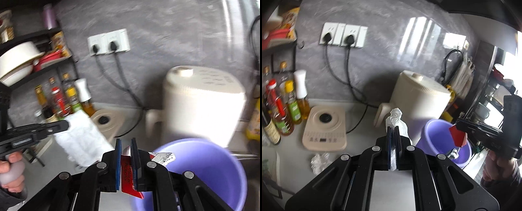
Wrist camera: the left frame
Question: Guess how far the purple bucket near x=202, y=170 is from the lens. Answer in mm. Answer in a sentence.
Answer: Judging by eye, the purple bucket near x=202, y=170 is 213 mm from the camera.

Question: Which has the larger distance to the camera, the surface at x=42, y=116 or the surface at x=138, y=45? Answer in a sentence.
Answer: Checking the surface at x=42, y=116 against the surface at x=138, y=45, the farther from the camera turns out to be the surface at x=42, y=116.

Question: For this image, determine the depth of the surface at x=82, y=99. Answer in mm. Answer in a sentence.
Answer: The range from the camera to the surface at x=82, y=99 is 553 mm.

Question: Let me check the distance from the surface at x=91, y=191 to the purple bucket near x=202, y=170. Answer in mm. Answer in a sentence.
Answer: The segment joining the surface at x=91, y=191 and the purple bucket near x=202, y=170 has a length of 268 mm.

